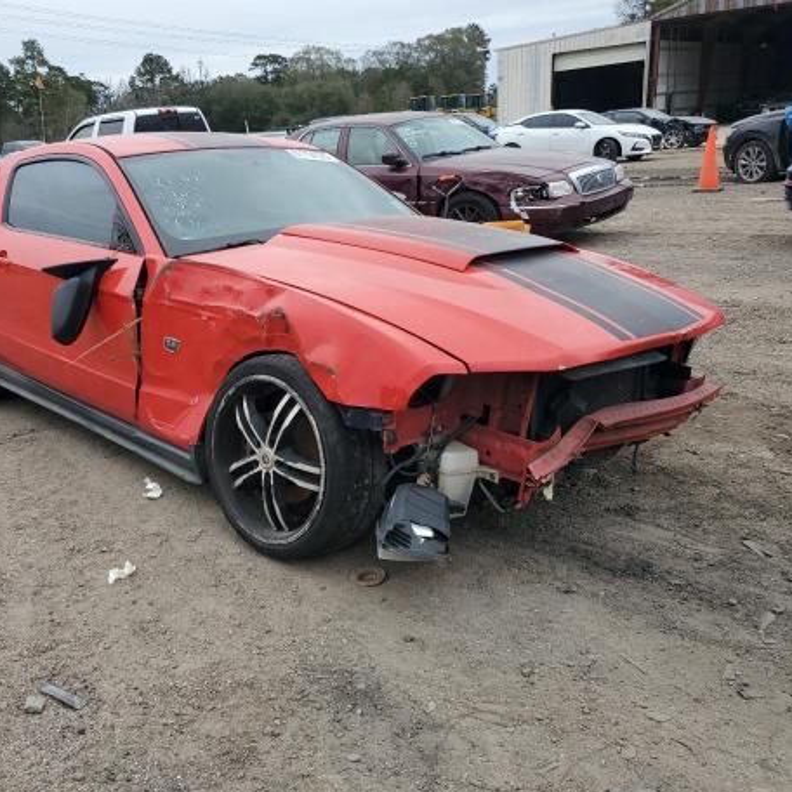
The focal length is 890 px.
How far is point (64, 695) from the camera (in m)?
2.740
